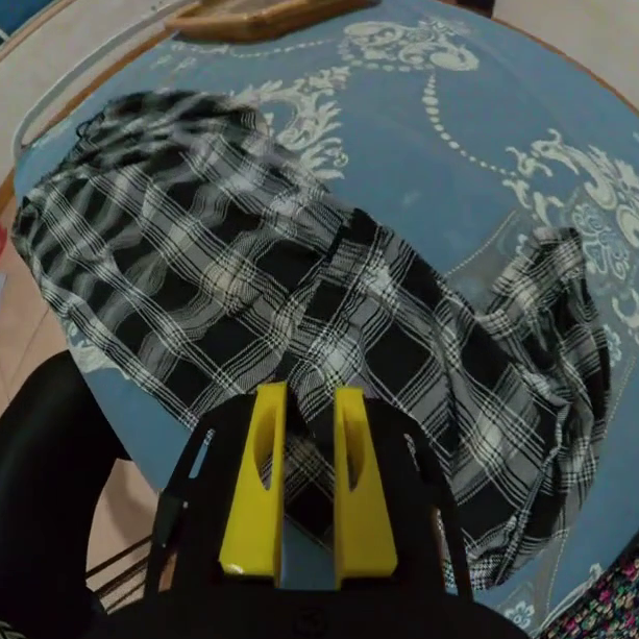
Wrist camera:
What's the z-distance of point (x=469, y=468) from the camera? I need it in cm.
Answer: 22.2 cm.
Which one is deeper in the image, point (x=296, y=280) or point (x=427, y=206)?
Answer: Point (x=427, y=206).
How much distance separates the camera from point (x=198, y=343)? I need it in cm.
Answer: 28.0 cm.
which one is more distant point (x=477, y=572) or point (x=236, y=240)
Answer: Point (x=236, y=240).
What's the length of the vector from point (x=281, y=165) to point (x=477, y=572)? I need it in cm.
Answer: 53.4 cm.
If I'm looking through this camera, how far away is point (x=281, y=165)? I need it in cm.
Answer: 38.6 cm.
